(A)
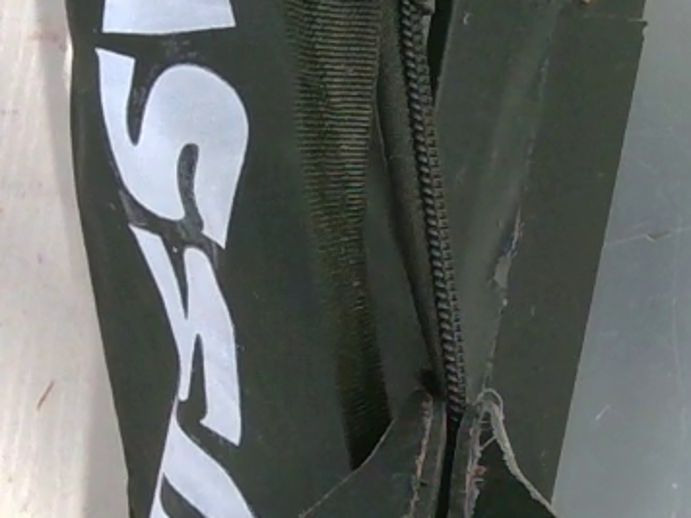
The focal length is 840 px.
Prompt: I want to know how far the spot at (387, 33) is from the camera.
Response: 13.9 cm

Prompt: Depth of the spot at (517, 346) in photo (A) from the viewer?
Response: 41.3 cm

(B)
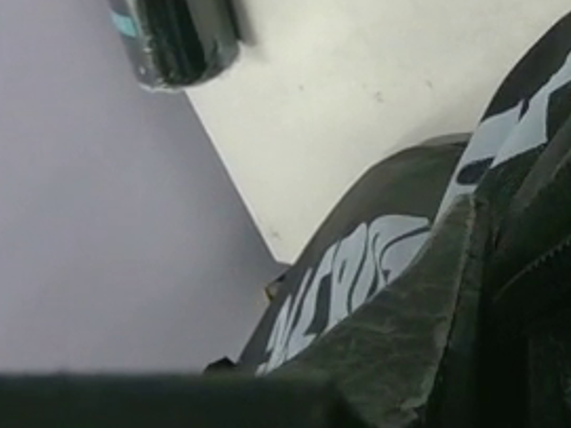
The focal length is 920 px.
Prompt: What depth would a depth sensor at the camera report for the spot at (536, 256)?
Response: 9.5 cm

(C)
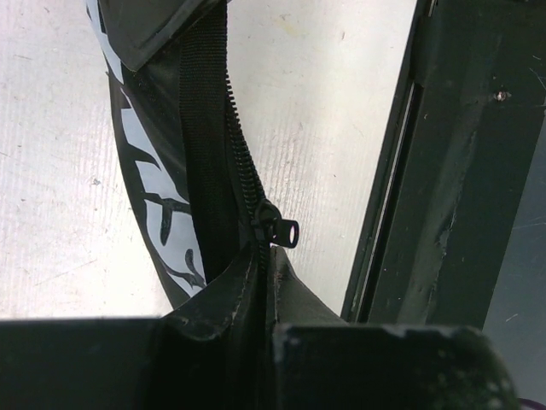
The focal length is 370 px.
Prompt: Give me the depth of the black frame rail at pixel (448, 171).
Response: 33.8 cm

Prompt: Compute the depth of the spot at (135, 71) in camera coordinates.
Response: 11.9 cm

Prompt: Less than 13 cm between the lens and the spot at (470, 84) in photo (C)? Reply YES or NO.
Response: NO

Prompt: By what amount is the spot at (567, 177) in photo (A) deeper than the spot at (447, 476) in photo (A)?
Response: 31.1 cm

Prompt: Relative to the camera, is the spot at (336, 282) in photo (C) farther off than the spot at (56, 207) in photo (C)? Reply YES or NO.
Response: YES

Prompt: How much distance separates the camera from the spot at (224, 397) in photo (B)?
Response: 3.7 cm

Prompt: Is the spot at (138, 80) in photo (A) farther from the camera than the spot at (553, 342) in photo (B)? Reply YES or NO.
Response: YES

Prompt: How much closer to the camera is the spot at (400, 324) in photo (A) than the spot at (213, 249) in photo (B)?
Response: 68.5 cm

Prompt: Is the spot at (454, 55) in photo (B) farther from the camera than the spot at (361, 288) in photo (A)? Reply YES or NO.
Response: YES

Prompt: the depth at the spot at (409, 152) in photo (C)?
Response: 32.9 cm

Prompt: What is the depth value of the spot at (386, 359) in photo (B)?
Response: 8.2 cm

